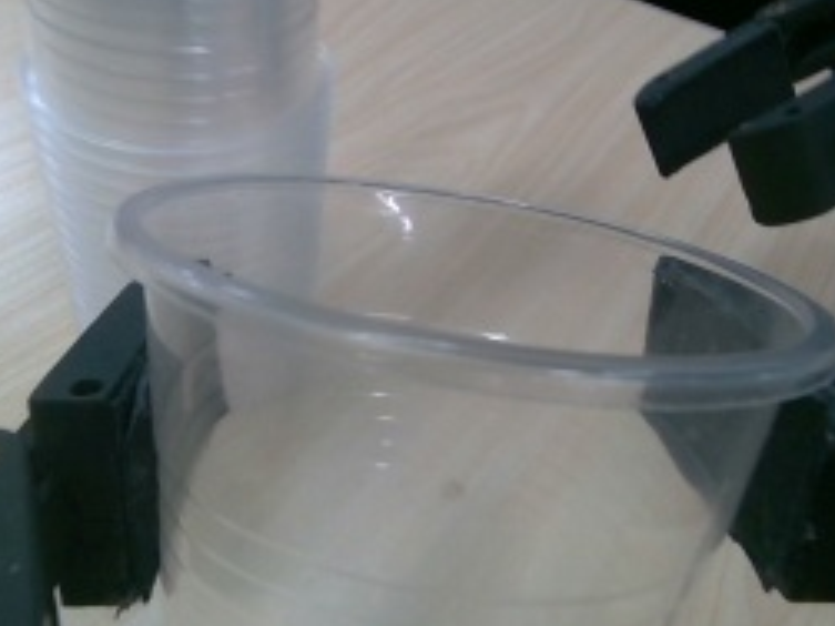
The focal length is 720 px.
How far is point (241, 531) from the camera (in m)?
0.07
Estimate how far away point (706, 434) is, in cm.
6.0
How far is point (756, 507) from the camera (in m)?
0.08
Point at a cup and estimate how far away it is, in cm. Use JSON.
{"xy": [447, 484], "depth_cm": 5.8}
